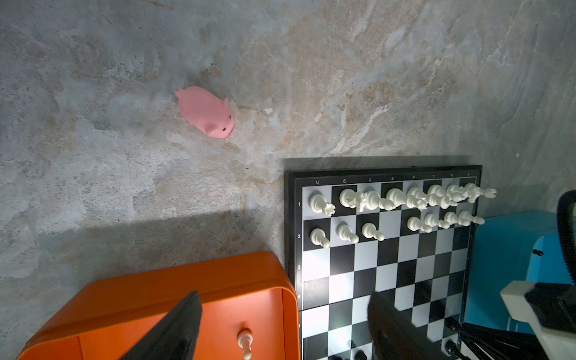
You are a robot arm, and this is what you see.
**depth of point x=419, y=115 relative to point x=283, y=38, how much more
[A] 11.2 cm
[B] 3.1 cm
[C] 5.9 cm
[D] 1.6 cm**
C

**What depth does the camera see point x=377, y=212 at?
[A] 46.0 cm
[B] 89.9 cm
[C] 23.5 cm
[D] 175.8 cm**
C

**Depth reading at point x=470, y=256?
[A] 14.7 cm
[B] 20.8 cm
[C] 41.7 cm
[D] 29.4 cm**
D

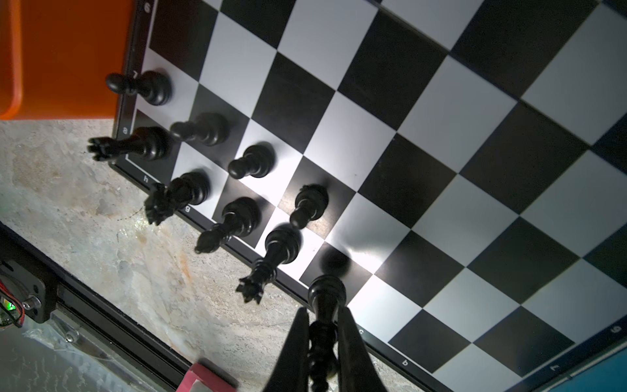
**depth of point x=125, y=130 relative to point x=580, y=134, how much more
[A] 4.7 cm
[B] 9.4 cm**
A

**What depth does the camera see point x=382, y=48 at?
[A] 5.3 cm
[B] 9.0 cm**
B

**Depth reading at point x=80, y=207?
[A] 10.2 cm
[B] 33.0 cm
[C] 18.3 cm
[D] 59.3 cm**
C

